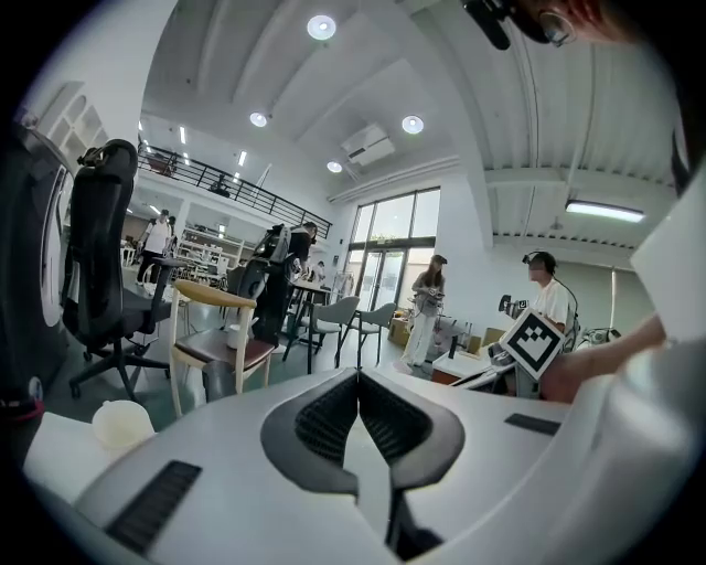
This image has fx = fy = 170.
Who is nearer to the camera, the spot at pixel column 267, row 299 or the spot at pixel column 511, row 279? The spot at pixel column 267, row 299.
Straight-line distance, the spot at pixel column 484, row 296 to the spot at pixel column 421, row 205? 11.2ft.
Report the depth value at the spot at pixel column 462, row 277. 11.1ft.
What's the distance between the spot at pixel column 462, row 277 and the spot at pixel column 490, row 263? 2.2ft.
How far away does the spot at pixel column 484, row 296 sit from the point where this was shot? 9.8ft.
So how far away from us is the spot at pixel column 421, row 205 in this picture? 16.0ft.
